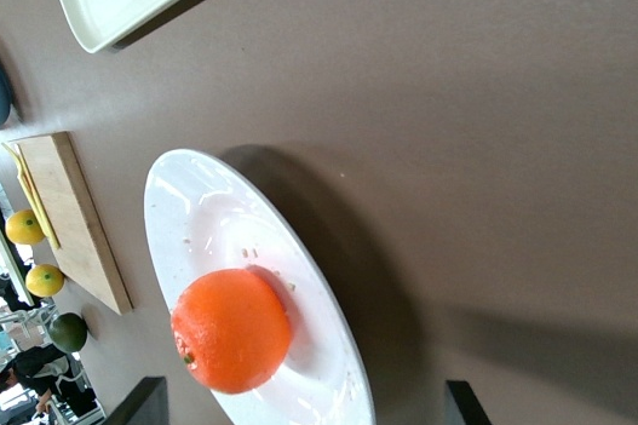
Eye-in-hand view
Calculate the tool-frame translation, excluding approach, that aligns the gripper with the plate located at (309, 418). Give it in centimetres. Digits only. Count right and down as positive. -0.8, 8.4
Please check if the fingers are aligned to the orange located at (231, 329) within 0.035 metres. Nope.
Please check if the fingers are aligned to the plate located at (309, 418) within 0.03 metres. Nope.
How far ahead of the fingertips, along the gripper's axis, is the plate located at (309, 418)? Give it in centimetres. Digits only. 12.9
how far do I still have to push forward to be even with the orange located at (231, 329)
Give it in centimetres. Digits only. 9.0
